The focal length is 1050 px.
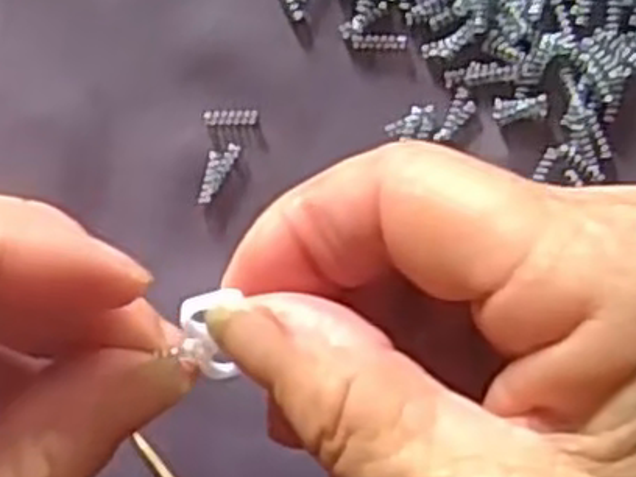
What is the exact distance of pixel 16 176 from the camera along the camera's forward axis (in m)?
0.228

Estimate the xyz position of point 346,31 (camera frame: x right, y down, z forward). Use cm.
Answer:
(0.6, -4.5, 22.5)

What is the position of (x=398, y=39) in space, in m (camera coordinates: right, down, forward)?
(0.018, -0.043, 0.226)

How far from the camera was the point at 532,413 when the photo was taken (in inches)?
6.36

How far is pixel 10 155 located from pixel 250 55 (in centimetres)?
5.6

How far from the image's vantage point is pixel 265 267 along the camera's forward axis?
0.584 feet

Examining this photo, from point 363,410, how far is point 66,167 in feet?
0.325

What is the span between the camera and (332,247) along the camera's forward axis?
17.2 centimetres

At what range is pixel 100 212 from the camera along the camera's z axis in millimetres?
228

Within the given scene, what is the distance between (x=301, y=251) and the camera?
0.575 ft

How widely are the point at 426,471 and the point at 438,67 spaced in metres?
0.099

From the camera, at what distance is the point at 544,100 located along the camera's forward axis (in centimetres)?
22.4

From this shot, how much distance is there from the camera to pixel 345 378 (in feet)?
0.538

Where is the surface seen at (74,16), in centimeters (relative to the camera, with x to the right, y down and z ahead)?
(-5.4, -4.9, 22.6)

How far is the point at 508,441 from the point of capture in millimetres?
158
